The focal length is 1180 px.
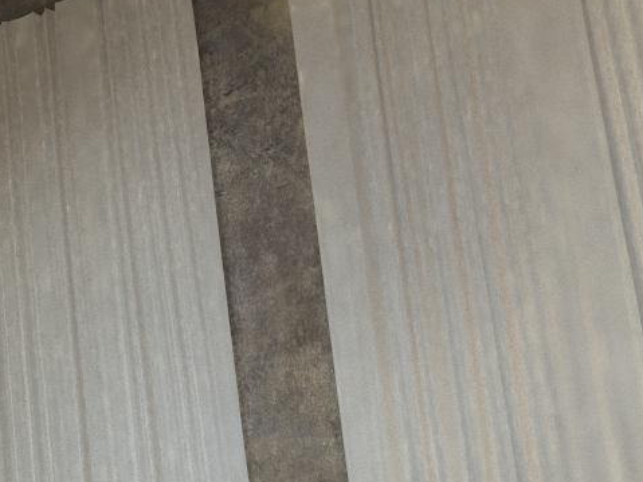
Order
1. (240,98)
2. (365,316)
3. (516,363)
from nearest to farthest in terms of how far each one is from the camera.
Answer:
(516,363), (365,316), (240,98)

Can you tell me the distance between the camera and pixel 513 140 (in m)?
10.2

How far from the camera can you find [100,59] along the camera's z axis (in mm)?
12154

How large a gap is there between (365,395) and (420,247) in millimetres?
1333

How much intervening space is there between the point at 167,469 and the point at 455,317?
2.90 meters

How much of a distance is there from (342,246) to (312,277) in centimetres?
42

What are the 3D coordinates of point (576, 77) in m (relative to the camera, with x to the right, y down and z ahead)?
(2.08, -1.30, 10.20)

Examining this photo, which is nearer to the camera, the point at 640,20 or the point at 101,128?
the point at 640,20

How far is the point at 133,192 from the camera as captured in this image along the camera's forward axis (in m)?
11.5

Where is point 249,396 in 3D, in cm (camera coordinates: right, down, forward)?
(-65, 137, 1048)

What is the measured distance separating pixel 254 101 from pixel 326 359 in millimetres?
2666

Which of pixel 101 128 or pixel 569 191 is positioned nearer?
pixel 569 191

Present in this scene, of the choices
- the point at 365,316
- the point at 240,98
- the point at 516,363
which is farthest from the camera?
the point at 240,98

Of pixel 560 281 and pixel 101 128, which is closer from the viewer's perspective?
pixel 560 281

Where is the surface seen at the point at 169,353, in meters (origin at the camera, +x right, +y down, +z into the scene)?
(-1.38, 1.01, 10.74)

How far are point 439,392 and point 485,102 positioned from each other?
252 centimetres

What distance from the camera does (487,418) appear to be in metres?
9.50

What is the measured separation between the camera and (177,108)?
11630 millimetres

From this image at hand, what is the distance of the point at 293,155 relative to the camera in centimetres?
1116

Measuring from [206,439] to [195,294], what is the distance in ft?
4.47

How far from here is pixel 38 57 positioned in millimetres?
12455

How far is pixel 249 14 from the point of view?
39.0 feet

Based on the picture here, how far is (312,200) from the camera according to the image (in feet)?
35.8
